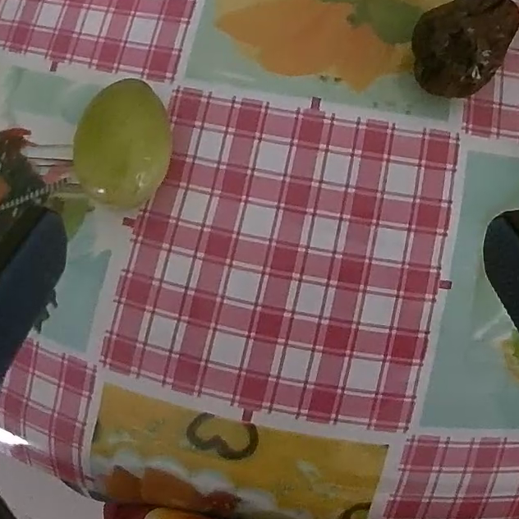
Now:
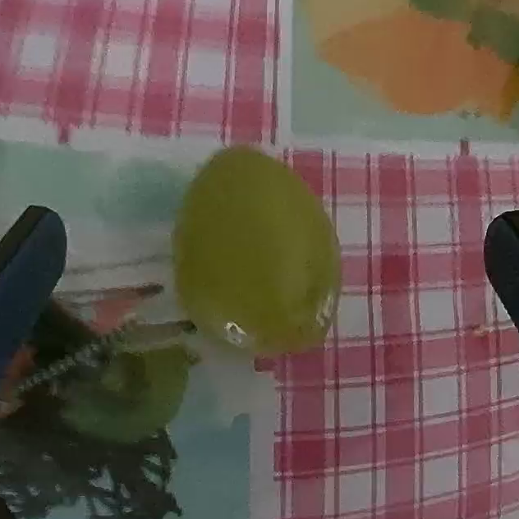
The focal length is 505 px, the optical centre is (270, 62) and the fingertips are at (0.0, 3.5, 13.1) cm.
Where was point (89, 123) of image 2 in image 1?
[68, 61]
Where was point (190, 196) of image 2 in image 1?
[88, 108]
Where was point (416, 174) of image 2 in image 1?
[268, 117]
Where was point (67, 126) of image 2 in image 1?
[56, 62]
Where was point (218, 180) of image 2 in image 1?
[101, 99]
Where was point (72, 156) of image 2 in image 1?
[56, 80]
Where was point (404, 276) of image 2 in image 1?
[239, 189]
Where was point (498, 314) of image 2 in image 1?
[310, 241]
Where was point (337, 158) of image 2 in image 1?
[211, 97]
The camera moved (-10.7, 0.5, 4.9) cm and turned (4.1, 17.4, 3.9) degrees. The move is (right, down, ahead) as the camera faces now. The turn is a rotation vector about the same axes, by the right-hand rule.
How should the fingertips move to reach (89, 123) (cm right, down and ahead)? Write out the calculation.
Same point in image 1: (68, 61)
Lens distortion: large, but it has little effect on this depth
With the camera's turn undone = (68, 61) rotated by (-4.1, -17.4, -3.9) degrees = (-141, 123)
Disparity in x = -141 − 89 = -230 px
Pixels from centre = -141 − 270 = -411 px
Depth = (focal length × move right − pixels from centre × move ahead) / disparity = (505 × (-10.7) − (-411) × 4.9) / (-230) = (-5403.5 − (-2013.9)) / (-230) = -3389.6 / (-230) = 14.7 cm
Right of the camera ≈ -5.6 cm
Down from the camera ≈ 1.9 cm
Offset = (right, down, depth) − fingertips = (-5.6, 1.9, 14.7) − (0.0, 3.5, 13.1) = (-5.6, -1.6, 1.6) cm
Between the fingers? no
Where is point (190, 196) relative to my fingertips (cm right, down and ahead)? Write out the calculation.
Same point in image 1: (88, 108)
Lens distortion: small
With the camera's turn undone = (88, 108) rotated by (-4.1, -17.4, -3.9) degrees = (-111, 177)
Disparity in x = -111 − 190 = -301 px
Pixels from centre = -111 − 270 = -381 px
Depth = (focal length × move right − pixels from centre × move ahead) / disparity = (505 × (-10.7) − (-381) × 4.9) / (-301) = (-5403.5 − (-1866.9)) / (-301) = -3536.6 / (-301) = 11.7 cm
Right of the camera = (x − centre x) × depth / focal length = (190 − 270) × 11.7 / 505 = -1.9 cm
Down from the camera = (y − centre y) × depth / focal length = (196 − 62) × 11.7 / 505 = 3.1 cm
Offset = (right, down, depth) − fingertips = (-1.9, 3.1, 11.7) − (0.0, 3.5, 13.1) = (-1.9, -0.4, -1.4) cm
Between the fingers? yes
